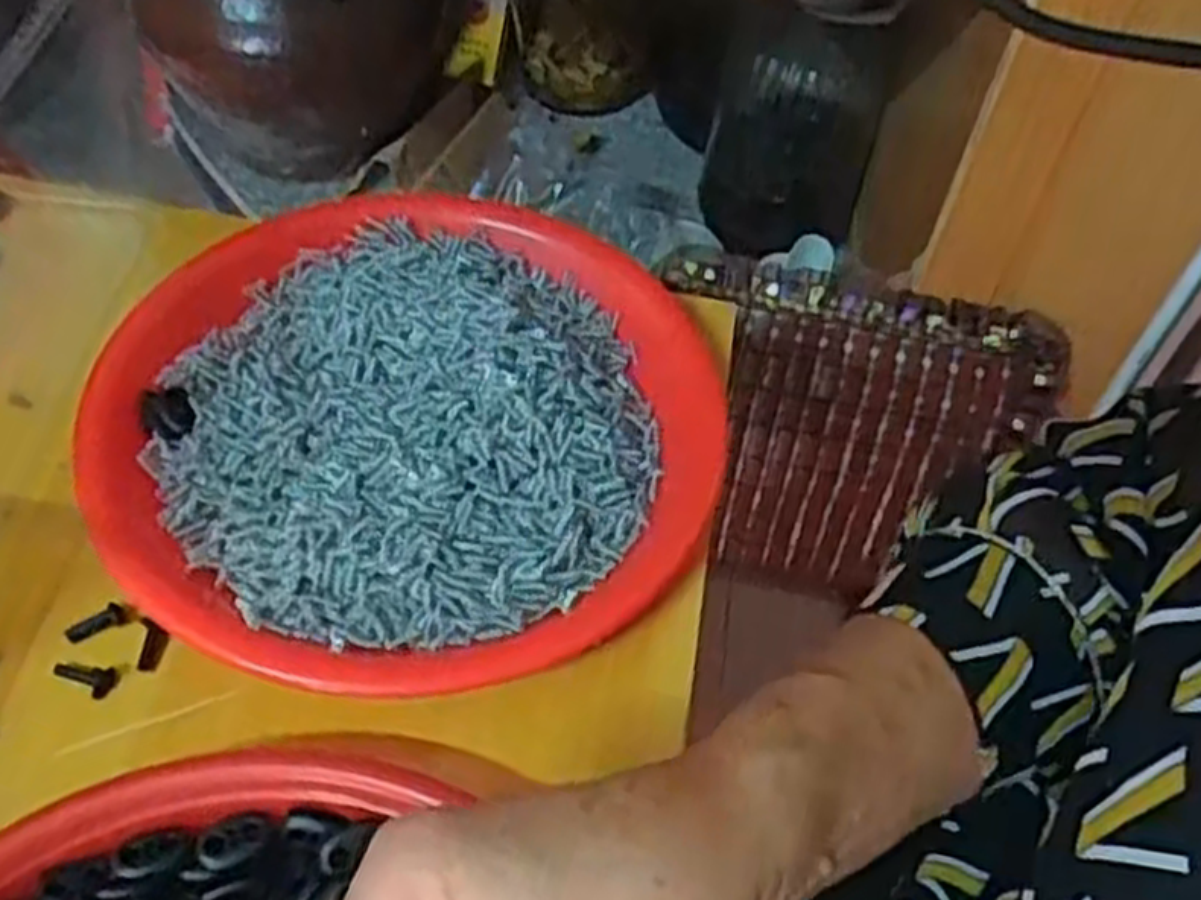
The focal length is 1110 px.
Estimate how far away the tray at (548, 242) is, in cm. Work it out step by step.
Edge pixels: (73, 444), (726, 444)
True size ~ 24.3 cm
Size in the image = 726 - 73 = 653 px
Depth = focal length * true size / size in the image = 1110 * 24.3 / 653 = 41.3 cm
